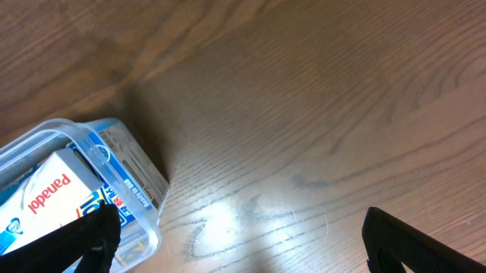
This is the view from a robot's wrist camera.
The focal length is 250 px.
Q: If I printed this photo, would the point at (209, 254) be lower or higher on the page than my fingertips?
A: lower
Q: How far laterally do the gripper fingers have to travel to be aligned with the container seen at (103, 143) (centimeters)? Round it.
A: 11 cm to the left
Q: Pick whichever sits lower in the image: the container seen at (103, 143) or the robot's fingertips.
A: the robot's fingertips
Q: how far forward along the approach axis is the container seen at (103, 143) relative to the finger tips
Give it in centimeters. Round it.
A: 11 cm
